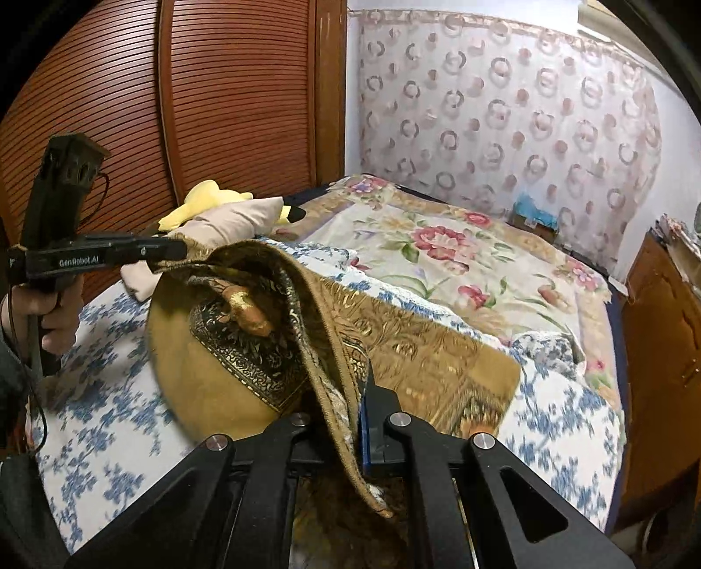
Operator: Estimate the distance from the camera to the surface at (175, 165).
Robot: 0.73 meters
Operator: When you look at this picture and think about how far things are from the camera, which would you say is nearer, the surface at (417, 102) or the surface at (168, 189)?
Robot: The surface at (168, 189)
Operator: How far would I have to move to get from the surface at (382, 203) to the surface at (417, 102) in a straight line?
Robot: 1.01 meters
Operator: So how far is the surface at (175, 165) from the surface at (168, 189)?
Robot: 0.09 meters
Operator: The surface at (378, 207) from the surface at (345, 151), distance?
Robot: 1.14 meters
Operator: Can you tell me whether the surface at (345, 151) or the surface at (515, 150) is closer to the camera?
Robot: The surface at (515, 150)
